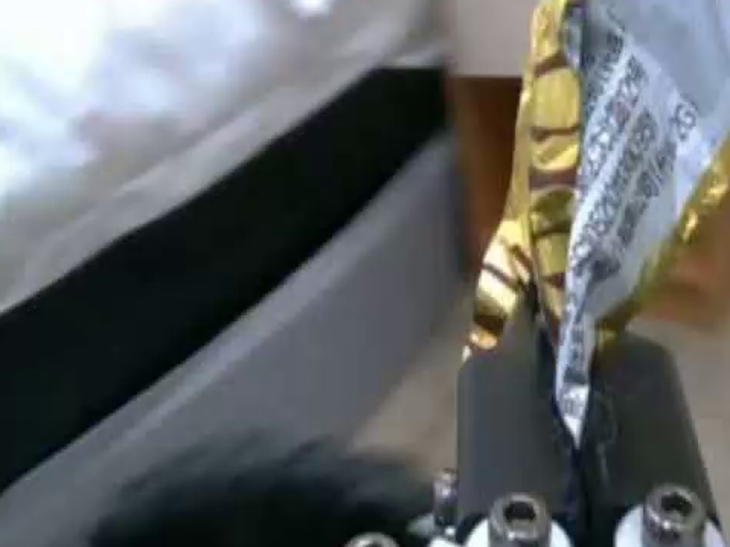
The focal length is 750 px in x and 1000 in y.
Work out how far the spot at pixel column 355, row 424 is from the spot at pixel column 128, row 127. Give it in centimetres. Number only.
42.8
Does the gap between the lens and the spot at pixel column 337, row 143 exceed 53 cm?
Yep
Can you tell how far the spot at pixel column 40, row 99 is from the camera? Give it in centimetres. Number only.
71.4
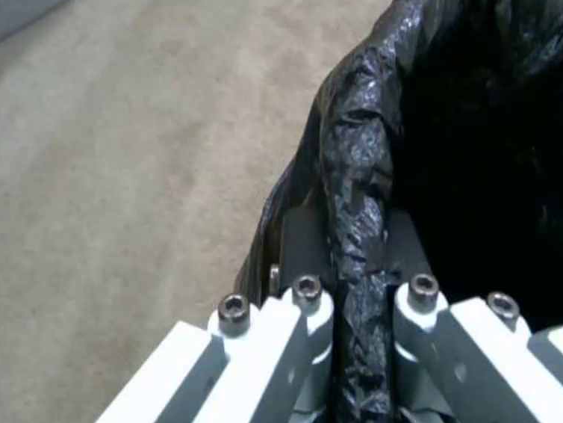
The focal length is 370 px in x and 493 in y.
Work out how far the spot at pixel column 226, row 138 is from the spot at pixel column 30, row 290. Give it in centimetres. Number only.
30.1
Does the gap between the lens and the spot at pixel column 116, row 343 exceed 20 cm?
Yep
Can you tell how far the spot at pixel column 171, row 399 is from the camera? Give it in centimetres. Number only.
6.9
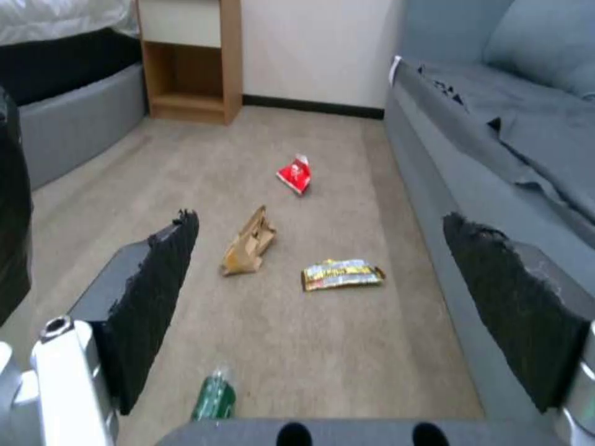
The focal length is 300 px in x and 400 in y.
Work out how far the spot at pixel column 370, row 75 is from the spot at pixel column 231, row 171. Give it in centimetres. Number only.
96.1
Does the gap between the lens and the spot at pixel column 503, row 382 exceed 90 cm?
Nope
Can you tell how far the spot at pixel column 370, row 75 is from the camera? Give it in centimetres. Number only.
167.2
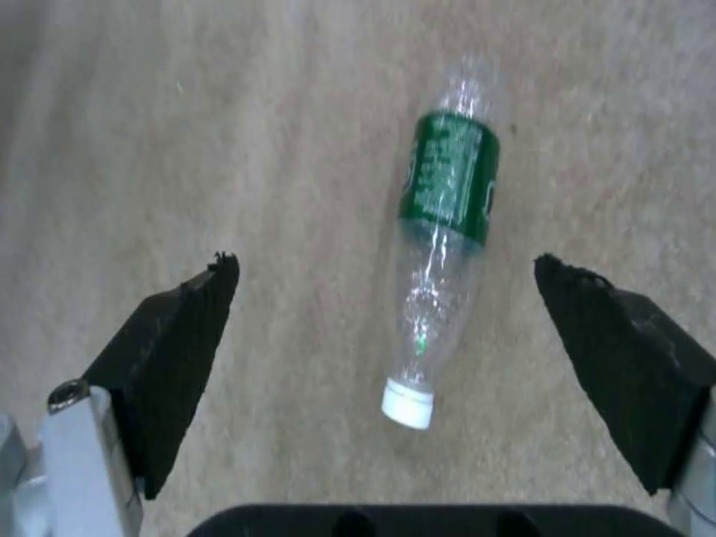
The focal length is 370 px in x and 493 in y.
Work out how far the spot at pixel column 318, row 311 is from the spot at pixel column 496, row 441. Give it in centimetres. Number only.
14.5
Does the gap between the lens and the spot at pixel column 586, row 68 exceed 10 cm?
Yep
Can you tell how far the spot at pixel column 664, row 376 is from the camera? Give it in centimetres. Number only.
7.5
